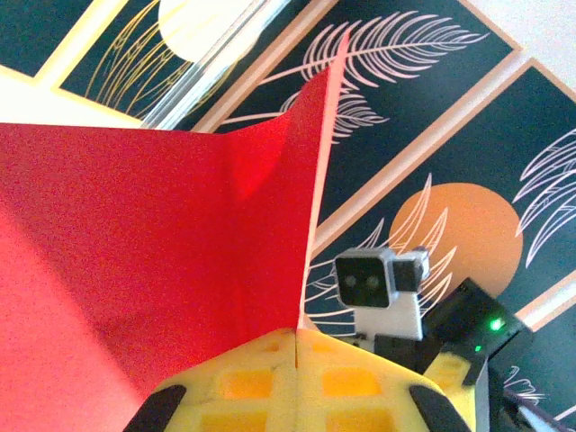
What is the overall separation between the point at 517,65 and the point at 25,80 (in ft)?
2.651

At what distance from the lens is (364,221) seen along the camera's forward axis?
69.5 centimetres

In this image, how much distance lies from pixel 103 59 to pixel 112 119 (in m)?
0.144

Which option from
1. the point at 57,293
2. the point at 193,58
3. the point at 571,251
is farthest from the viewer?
the point at 193,58

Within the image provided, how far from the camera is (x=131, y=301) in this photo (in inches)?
5.97

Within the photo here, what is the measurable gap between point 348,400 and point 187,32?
756 mm

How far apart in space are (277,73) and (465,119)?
37.9 centimetres

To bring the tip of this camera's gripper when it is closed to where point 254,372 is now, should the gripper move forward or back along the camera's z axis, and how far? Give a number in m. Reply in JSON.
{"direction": "back", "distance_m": 0.022}

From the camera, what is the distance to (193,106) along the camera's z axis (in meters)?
0.793

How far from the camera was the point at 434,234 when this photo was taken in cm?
65.7

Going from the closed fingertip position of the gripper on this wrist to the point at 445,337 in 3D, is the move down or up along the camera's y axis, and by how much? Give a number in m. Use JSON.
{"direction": "down", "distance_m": 0.064}

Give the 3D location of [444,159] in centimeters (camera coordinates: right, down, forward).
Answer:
(29.1, -10.7, 65.3)

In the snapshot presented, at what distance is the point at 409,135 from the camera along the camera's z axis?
2.199 feet

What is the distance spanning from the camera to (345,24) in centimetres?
70.0

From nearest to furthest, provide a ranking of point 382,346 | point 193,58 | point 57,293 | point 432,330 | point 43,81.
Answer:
point 57,293, point 382,346, point 432,330, point 43,81, point 193,58

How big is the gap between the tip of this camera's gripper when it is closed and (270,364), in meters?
0.022

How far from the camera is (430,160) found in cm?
65.9

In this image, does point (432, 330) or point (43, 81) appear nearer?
point (432, 330)

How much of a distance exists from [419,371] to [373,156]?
20.35 inches

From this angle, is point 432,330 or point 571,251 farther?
point 571,251

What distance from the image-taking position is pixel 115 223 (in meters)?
0.151

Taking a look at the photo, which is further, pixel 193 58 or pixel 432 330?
pixel 193 58

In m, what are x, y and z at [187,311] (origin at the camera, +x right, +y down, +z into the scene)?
(-0.045, 0.042, 0.161)

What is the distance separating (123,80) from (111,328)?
0.639m

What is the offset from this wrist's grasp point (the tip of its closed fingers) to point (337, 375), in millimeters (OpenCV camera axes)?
(9, -3, -23)

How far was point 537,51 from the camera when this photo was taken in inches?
23.97

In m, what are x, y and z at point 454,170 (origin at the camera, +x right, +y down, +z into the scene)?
(0.307, -0.087, 0.648)
